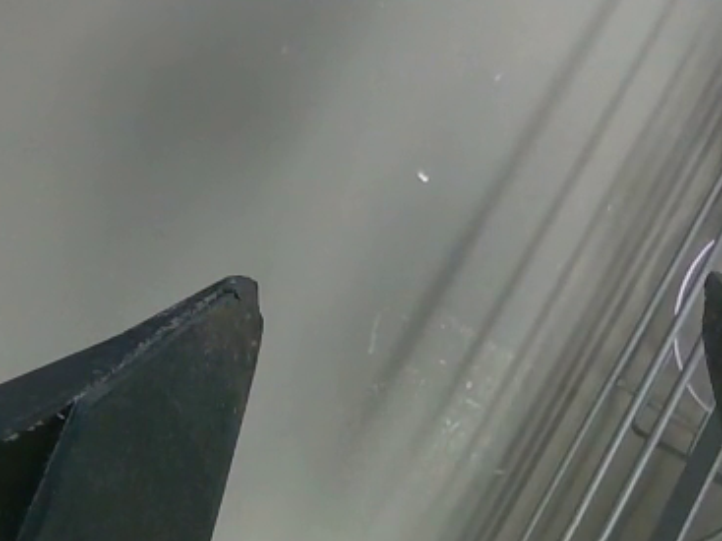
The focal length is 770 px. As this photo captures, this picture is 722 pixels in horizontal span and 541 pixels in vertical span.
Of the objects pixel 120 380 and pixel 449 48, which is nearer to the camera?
pixel 120 380

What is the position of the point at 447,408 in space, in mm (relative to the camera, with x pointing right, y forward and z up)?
(34, 297, -52)

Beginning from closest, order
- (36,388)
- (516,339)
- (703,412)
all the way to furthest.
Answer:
(36,388) → (516,339) → (703,412)

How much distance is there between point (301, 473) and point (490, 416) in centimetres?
7.4

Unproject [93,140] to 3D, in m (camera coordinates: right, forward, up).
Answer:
(-0.086, 0.262, 0.043)

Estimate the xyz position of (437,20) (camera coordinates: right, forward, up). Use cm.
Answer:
(2.9, 28.1, 9.4)

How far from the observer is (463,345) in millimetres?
296

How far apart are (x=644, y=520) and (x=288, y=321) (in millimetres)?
174

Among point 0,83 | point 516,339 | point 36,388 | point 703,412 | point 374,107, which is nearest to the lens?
point 36,388

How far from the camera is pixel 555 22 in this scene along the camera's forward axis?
0.292m

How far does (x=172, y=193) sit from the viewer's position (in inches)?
10.57

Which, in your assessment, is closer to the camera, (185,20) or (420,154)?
(185,20)

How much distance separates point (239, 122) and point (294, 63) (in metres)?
0.028

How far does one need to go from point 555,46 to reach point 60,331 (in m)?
0.206

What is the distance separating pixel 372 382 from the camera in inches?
11.39

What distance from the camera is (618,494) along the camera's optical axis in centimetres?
31.8

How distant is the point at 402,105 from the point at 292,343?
95 mm

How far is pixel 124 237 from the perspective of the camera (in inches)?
10.50

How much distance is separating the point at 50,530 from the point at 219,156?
195 mm

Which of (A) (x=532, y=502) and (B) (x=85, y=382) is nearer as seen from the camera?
(B) (x=85, y=382)

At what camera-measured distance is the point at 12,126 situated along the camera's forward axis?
0.257 metres

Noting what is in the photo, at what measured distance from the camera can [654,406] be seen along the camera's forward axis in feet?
1.043

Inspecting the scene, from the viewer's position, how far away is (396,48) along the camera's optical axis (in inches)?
11.00
